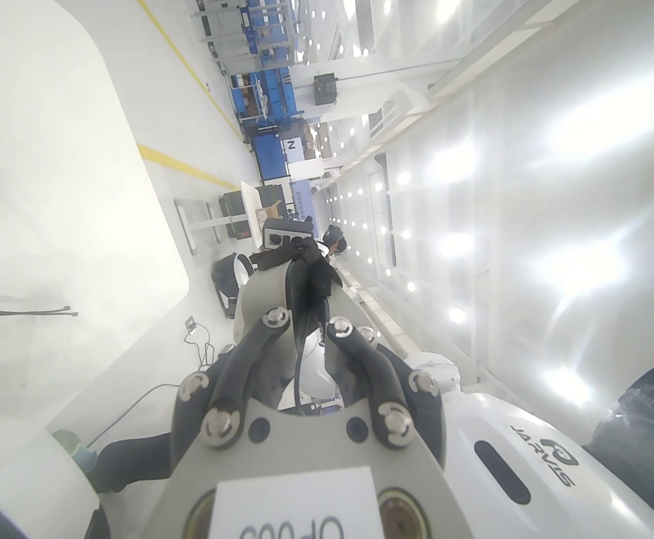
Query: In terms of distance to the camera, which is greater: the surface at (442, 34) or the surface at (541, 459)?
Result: The surface at (442, 34)
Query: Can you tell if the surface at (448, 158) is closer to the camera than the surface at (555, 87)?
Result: No
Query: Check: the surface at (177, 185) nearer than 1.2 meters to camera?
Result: No
